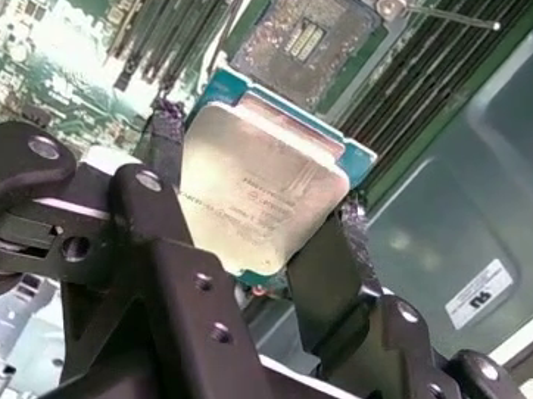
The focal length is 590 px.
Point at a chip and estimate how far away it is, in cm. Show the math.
Position in the image: (267, 186)
Endpoints: (183, 139), (321, 224)
Span in the image = sqrt((321 - 183)^2 + (224 - 139)^2) = 162 px
Real span ≈ 4.2 cm
Depth = focal length * real span / span in the image = 590 * 4.2 / 162 = 15.3 cm
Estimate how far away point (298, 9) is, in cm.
28.0
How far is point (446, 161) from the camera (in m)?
0.299
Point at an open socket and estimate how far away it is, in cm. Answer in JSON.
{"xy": [323, 24], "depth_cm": 28.3}
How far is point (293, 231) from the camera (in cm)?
15.2
